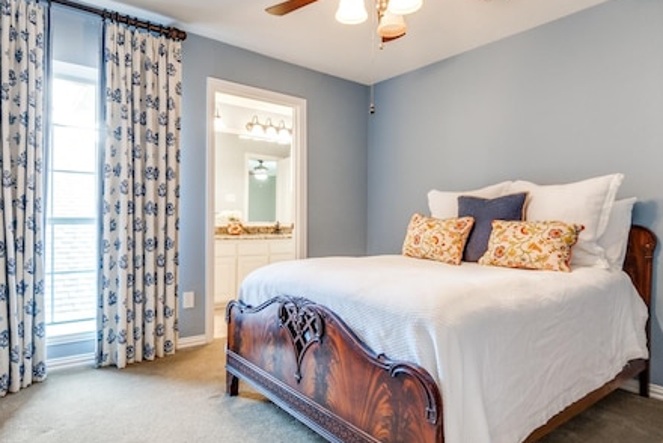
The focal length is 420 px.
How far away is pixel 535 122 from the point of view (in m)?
3.11

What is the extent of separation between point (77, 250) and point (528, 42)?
141 inches

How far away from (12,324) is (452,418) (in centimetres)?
245

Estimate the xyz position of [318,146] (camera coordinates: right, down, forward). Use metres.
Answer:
(-0.13, -0.71, 4.03)

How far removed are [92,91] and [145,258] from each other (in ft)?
4.14

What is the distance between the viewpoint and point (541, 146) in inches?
121

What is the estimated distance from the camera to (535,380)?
5.28 ft

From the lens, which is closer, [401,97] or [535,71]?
[535,71]

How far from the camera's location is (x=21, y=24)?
2.43 m

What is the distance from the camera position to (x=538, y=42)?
3087mm

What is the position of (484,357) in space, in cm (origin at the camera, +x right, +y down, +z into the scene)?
(50, 45, 138)

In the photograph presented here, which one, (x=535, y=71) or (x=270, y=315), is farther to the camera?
(x=535, y=71)

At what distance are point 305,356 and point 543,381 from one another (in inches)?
37.7

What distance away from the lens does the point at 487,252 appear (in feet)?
8.37

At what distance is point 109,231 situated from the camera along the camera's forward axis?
2719 mm

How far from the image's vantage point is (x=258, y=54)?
3.59m

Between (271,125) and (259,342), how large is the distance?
383cm

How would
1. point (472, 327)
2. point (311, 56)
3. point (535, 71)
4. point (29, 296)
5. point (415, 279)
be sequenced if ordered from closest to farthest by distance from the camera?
point (472, 327)
point (415, 279)
point (29, 296)
point (535, 71)
point (311, 56)

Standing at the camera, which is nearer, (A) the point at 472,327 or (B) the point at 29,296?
(A) the point at 472,327

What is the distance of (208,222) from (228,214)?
1840 mm

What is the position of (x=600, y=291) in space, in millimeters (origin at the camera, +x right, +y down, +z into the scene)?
(1326, 349, 2102)

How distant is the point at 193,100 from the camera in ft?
10.5

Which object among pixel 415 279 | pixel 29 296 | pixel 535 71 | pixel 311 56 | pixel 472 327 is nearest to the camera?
pixel 472 327
